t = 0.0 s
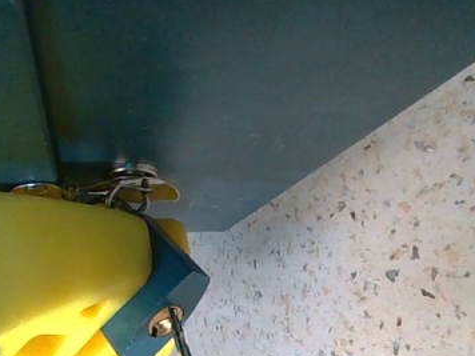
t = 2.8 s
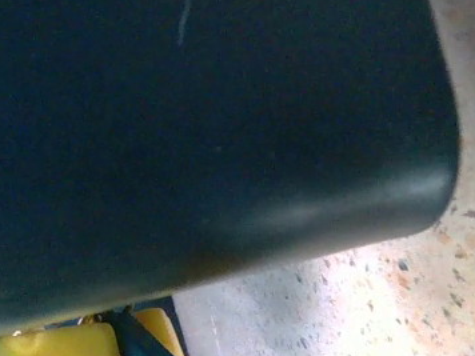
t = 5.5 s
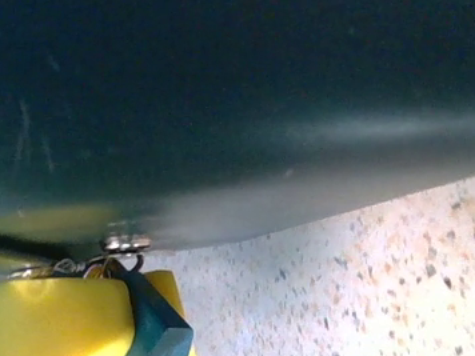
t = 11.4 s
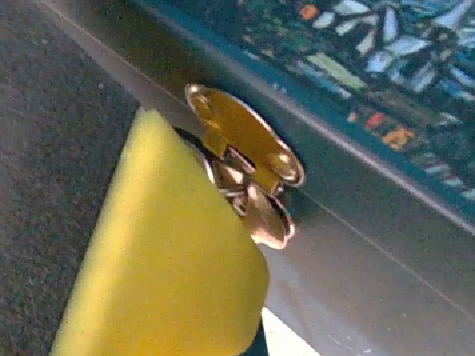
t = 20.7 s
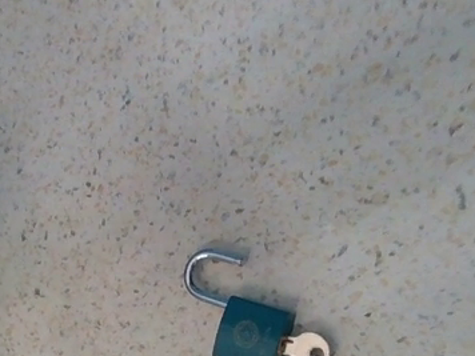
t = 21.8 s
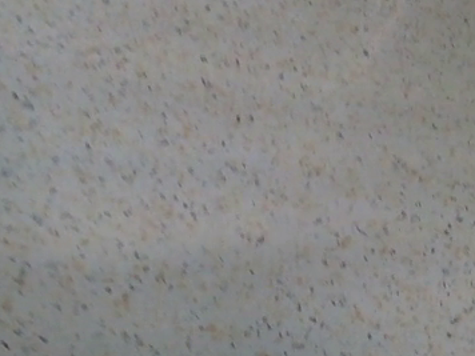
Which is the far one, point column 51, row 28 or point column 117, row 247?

point column 51, row 28

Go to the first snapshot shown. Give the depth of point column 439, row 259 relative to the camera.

about 12.0 cm

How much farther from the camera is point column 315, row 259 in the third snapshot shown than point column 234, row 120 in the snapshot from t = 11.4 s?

9.7 cm

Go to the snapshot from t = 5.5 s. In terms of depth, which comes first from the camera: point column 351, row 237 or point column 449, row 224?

point column 449, row 224

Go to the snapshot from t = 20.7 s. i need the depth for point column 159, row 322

about 21.3 cm

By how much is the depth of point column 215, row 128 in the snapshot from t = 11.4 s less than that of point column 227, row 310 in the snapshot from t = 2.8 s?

21.3 cm

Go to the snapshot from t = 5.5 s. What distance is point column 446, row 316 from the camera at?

about 12.6 cm

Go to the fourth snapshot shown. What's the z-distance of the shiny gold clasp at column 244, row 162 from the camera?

about 8.3 cm

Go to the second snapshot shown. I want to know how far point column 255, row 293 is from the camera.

about 22.1 cm

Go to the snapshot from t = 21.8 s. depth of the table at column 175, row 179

about 22.1 cm

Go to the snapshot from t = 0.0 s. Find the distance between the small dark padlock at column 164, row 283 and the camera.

about 10.1 cm

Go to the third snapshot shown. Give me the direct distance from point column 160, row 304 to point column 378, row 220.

about 6.8 cm

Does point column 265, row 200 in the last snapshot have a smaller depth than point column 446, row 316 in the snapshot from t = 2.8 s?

no

